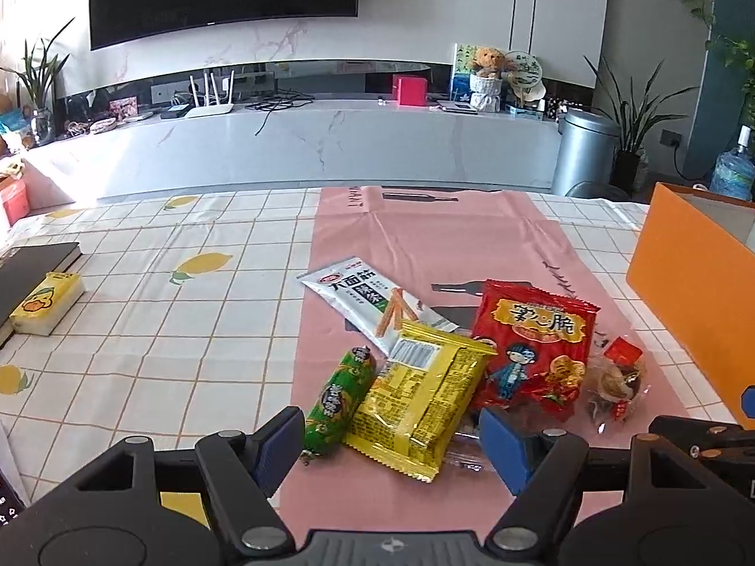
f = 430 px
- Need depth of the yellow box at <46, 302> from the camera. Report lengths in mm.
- 295 millimeters
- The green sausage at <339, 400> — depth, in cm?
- 24.4 centimeters
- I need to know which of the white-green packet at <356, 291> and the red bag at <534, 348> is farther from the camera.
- the white-green packet
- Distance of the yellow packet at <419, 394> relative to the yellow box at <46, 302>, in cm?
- 33.9 centimeters
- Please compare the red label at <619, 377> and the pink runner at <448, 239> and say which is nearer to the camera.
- the red label
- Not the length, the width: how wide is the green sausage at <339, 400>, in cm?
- 2.3 centimeters
